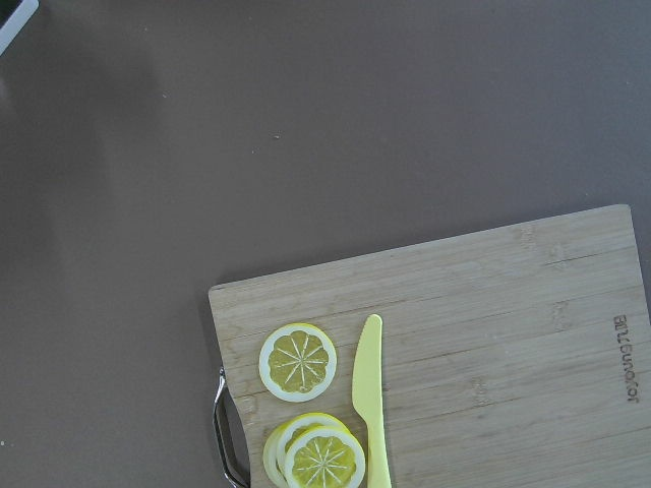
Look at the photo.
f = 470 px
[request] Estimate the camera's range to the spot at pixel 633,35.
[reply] 37.6 centimeters
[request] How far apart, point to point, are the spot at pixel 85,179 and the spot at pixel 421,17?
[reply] 28.9 centimeters
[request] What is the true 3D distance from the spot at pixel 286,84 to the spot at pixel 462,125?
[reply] 14.1 centimeters
